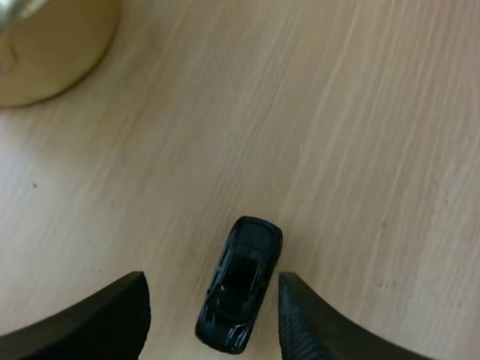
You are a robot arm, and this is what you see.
Is the small dark car skinnier than 4cm? Return JSON. -> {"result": true}
If the gold pot at (42, 39) stays put, which way does the small dark car go to reach it, right or left? Return JSON. -> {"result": "left"}
The gold pot at (42, 39) doesn't move. Which direction in the frame, up or down, does the small dark car have to travel to reach it? Return JSON. -> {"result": "up"}
